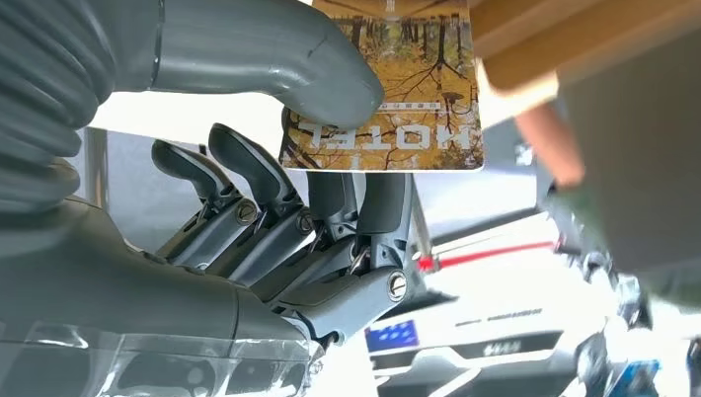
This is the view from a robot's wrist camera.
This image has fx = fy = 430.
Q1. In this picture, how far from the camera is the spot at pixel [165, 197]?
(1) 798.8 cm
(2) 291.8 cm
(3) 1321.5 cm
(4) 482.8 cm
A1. 2

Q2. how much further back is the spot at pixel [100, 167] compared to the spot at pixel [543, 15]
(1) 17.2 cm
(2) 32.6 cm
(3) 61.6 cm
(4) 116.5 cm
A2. 4

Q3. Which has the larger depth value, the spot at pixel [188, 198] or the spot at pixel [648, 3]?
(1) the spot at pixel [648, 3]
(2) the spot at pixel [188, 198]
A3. 2

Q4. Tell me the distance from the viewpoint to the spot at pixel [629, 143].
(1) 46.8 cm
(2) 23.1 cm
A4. 2

